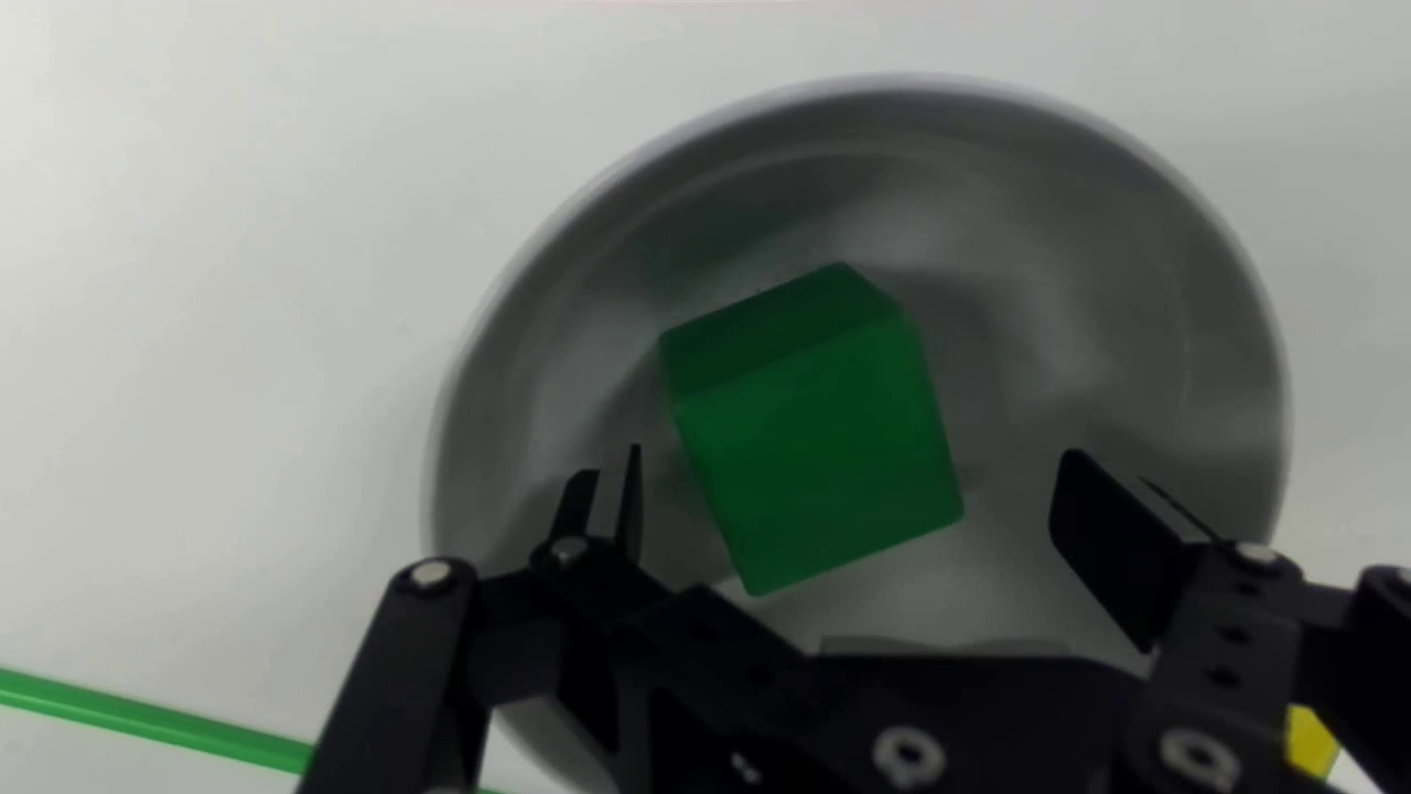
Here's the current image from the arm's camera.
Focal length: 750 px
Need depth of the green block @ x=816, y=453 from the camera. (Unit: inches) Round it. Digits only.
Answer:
6
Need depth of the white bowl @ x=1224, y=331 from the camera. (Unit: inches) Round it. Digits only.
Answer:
6
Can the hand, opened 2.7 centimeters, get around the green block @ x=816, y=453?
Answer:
nope
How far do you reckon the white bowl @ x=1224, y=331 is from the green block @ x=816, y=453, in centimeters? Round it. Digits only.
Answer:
8
